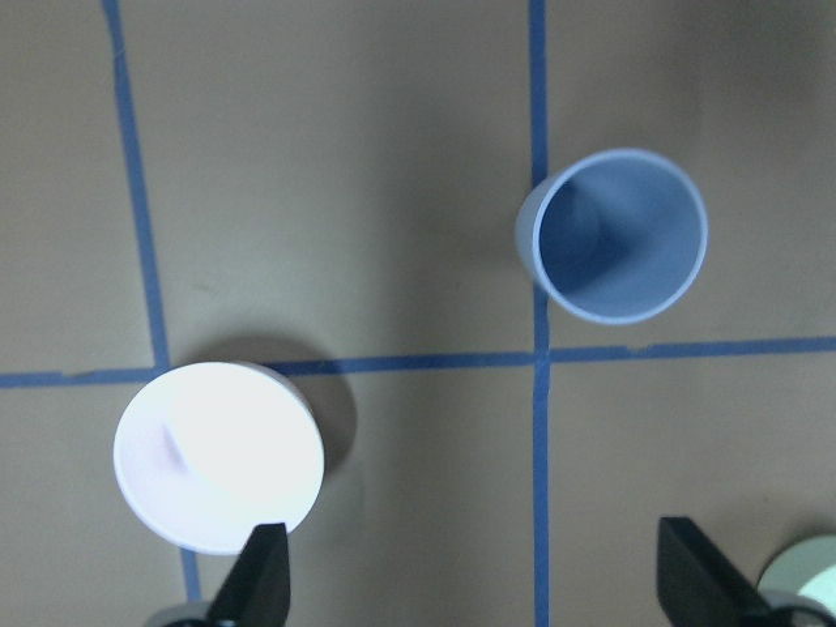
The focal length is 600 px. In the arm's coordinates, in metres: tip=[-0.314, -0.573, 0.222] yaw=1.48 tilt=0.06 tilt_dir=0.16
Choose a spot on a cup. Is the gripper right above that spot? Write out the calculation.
Cup: at (614, 229)
Where the gripper would land: (435, 346)
Offset right in the image: about 0.104 m
Offset up in the image: about 0.074 m
Image right, in the arm's axes = (cos(yaw), sin(yaw)) = (cos(1.48), sin(1.48)) = (0.091, 0.996)
Image up, in the arm's axes = (-sin(yaw), cos(yaw)) = (-0.996, 0.091)
Move = offset right * image right + offset up * image up = 0.104 * (0.091, 0.996) + 0.074 * (-0.996, 0.091) = (-0.064, 0.110) m
Goal = tip + move = (-0.314, -0.573) + (-0.064, 0.110) = (-0.378, -0.463) m
Length of the move = sqrt((-0.064)^2 + 0.110^2) = 0.127 m
Lined up (within 0.02 m)? 0.127 >= 0.02, so no
